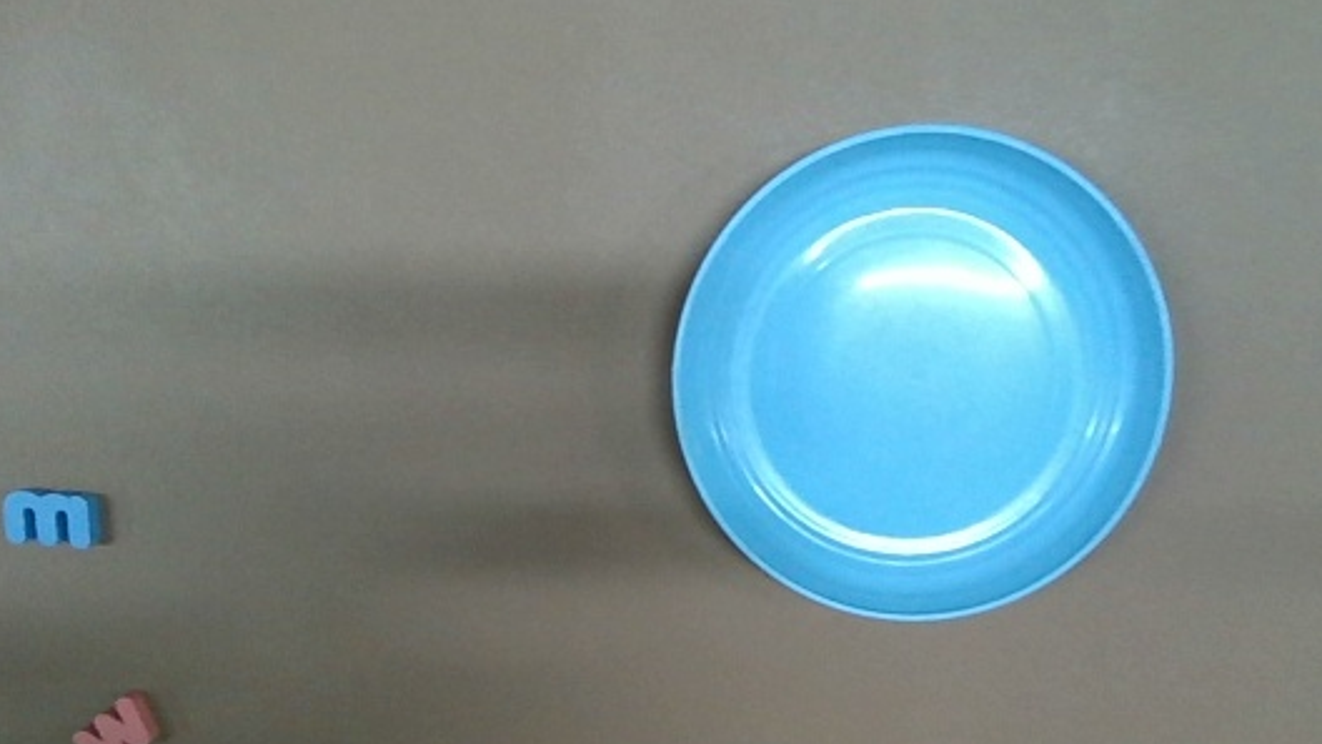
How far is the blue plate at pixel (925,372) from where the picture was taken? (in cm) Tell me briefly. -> In camera coordinates, the blue plate at pixel (925,372) has a depth of 40.2 cm.
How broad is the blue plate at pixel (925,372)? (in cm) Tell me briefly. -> The blue plate at pixel (925,372) measures 19.7 cm across.
